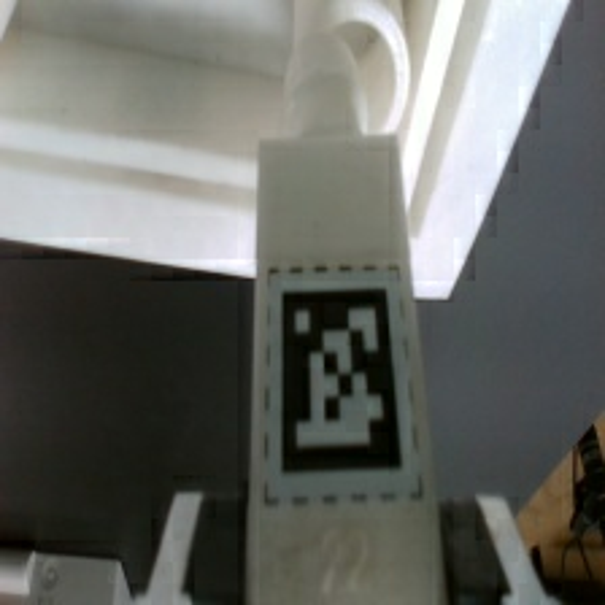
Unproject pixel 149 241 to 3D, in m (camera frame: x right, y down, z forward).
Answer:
(-0.055, -0.011, 0.150)

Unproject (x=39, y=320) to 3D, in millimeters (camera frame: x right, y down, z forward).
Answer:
(-132, 6, 211)

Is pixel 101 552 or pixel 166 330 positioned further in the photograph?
pixel 101 552

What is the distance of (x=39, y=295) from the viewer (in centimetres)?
20.3

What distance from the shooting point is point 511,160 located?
172 millimetres

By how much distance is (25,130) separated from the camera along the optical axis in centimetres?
13.4

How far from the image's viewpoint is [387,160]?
0.080 meters

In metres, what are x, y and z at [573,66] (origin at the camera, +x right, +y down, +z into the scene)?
(0.096, -0.047, 0.153)

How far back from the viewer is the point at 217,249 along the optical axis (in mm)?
152

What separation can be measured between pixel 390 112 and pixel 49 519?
31.4 cm

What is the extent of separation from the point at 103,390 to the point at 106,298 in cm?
5.0

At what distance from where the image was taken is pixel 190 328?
0.216 metres

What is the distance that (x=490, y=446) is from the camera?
279 mm

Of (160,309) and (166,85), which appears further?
(160,309)

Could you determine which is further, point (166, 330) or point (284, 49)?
point (166, 330)

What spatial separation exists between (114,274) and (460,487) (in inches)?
9.48

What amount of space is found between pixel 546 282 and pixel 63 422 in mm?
270

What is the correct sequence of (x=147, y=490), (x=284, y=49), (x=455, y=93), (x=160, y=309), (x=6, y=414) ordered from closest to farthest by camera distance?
(x=455, y=93) → (x=284, y=49) → (x=160, y=309) → (x=6, y=414) → (x=147, y=490)

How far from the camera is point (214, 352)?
0.226 meters

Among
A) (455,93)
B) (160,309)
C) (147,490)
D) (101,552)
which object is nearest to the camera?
(455,93)

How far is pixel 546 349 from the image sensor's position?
0.231 meters

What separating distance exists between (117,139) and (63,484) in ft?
0.713

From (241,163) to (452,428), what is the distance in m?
0.186
